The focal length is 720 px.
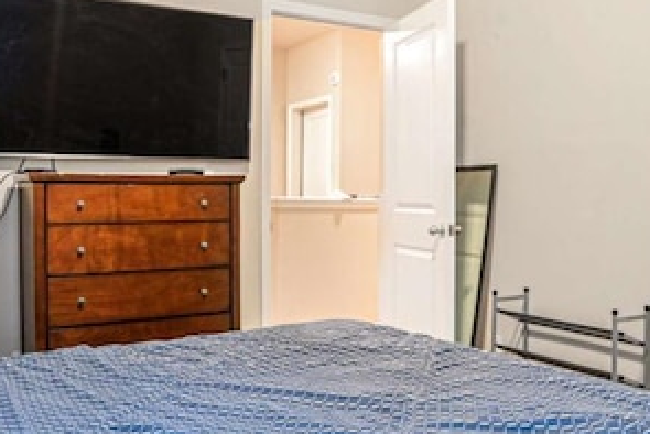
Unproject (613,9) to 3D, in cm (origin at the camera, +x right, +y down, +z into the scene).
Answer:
(119, -85, 295)

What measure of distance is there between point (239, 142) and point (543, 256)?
1.55 metres

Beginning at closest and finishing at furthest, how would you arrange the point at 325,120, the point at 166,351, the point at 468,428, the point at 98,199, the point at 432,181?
1. the point at 468,428
2. the point at 166,351
3. the point at 98,199
4. the point at 432,181
5. the point at 325,120

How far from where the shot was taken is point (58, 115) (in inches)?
121

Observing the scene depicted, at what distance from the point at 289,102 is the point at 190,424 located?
6007mm

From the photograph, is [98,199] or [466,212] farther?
[466,212]

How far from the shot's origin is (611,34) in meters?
2.96

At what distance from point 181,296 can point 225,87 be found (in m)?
1.12

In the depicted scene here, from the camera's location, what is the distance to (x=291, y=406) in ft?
4.06

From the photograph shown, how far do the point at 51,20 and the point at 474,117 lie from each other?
207 cm

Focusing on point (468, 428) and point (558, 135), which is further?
point (558, 135)

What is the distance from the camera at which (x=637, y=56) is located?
9.39 ft

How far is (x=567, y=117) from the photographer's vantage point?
10.4ft

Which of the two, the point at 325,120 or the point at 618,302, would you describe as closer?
the point at 618,302

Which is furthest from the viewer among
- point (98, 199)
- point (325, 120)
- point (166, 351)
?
point (325, 120)

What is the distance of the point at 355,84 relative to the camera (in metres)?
6.21

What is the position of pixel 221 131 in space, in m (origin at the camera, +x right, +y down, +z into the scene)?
(-0.51, -0.42, 3.51)

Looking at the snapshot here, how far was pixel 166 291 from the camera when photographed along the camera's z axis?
2.91 metres

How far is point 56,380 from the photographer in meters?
1.43

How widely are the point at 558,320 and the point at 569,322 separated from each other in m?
0.05

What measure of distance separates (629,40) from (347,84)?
347 centimetres

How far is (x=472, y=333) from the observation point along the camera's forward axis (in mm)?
3654

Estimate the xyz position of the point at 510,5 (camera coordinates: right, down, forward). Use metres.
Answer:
(0.89, -1.02, 3.45)
